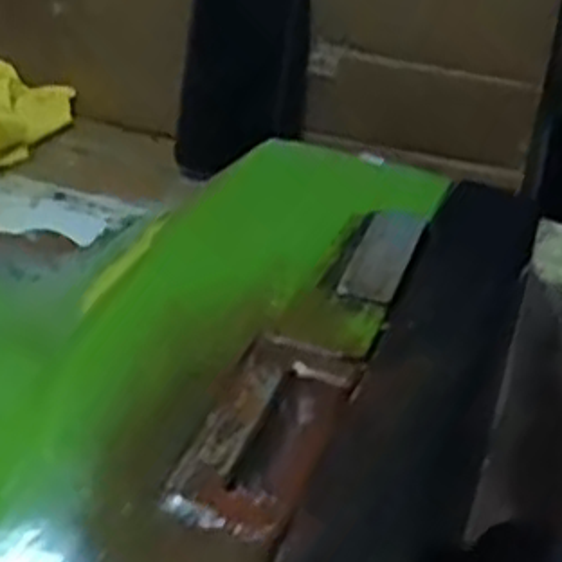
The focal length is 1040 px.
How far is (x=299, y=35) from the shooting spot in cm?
80.7

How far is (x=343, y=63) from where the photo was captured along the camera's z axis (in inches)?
31.33

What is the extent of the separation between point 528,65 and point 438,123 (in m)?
0.075

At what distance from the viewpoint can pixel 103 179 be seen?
33.09 inches

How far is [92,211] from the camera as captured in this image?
2.584ft

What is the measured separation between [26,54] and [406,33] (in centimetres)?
33.8

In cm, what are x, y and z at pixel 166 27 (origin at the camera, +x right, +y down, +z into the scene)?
(-9.4, -20.6, 86.8)

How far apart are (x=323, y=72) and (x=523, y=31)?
14.8 cm

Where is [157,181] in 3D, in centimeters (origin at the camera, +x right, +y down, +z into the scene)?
(-9.9, -8.0, 84.3)

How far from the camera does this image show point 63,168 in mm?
846

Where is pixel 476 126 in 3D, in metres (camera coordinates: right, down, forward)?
(0.137, -0.107, 0.751)

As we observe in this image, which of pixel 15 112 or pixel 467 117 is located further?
pixel 15 112

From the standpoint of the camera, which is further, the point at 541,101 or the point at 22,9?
the point at 22,9

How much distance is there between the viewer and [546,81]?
2.532ft

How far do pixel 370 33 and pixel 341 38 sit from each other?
2.3cm

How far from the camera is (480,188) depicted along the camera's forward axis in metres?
0.771

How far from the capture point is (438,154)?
777 mm

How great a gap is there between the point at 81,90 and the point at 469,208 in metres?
0.358

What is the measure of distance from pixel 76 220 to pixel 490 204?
1.004ft

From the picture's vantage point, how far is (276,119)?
0.836 m
